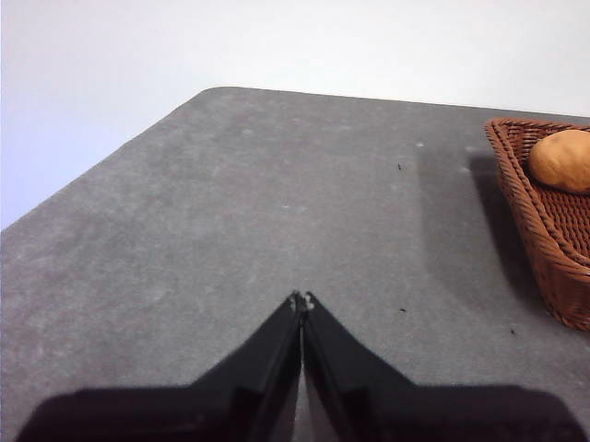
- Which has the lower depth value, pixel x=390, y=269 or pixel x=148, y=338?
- pixel x=148, y=338
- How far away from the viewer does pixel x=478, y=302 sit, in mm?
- 308 millimeters
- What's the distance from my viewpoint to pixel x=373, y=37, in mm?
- 685 millimeters
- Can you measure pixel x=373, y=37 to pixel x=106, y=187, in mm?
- 487 millimeters
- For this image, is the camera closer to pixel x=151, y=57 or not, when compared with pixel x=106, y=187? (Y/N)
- N
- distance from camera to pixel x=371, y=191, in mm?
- 445 millimeters
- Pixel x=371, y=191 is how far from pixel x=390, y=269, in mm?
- 129 millimeters
